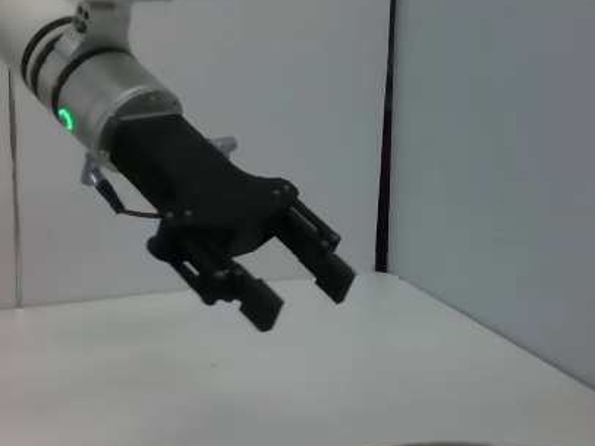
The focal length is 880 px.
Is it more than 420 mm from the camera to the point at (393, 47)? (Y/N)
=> Y
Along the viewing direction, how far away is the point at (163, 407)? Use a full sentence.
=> The point at (163, 407) lies at roughly 691 mm from the camera.
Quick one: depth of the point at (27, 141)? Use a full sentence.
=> The distance from the camera to the point at (27, 141) is 860 mm.
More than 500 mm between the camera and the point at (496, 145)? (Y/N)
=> Y
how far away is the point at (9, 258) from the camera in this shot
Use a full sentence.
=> Looking through the camera, the point at (9, 258) is about 884 mm away.
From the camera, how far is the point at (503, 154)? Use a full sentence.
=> The range from the camera to the point at (503, 154) is 821 mm.
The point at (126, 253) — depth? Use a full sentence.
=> The camera is separated from the point at (126, 253) by 927 mm.
